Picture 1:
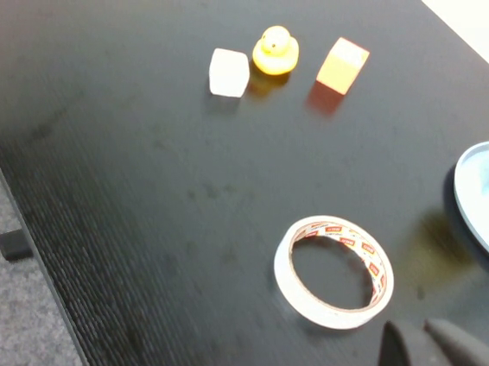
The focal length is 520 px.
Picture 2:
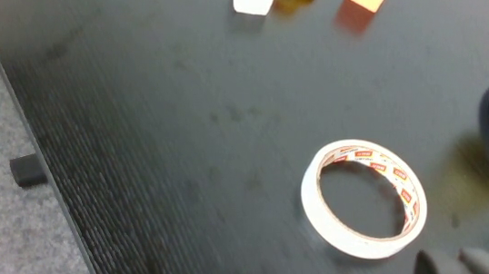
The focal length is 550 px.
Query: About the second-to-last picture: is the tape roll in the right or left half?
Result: right
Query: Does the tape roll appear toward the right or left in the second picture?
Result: right
